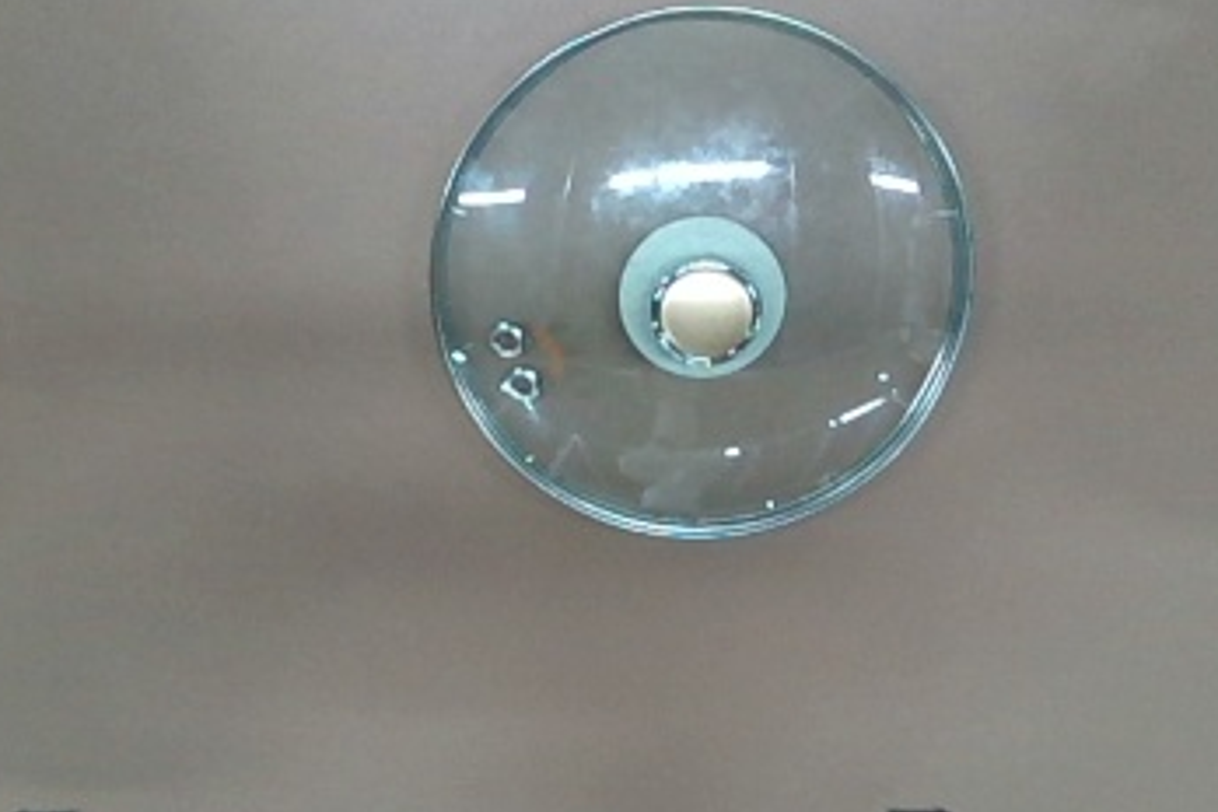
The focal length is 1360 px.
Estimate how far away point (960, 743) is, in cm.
64.4
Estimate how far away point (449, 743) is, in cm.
64.9
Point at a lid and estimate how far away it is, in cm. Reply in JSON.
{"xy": [586, 351], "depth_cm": 60.7}
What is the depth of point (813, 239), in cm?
59.4
